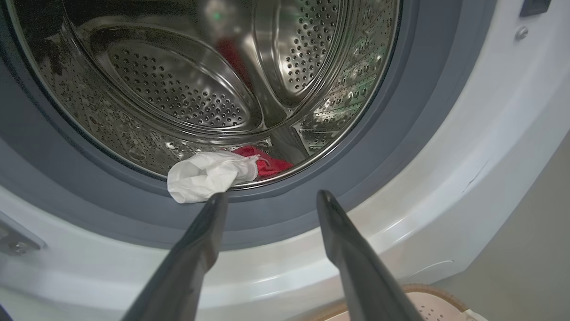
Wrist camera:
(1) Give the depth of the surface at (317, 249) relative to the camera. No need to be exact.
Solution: 0.27 m.
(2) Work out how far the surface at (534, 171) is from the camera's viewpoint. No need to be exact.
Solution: 0.21 m.
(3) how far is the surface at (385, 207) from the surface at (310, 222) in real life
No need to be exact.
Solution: 0.08 m.
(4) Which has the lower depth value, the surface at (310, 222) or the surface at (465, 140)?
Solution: The surface at (465, 140).
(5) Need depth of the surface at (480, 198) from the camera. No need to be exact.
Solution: 0.24 m.
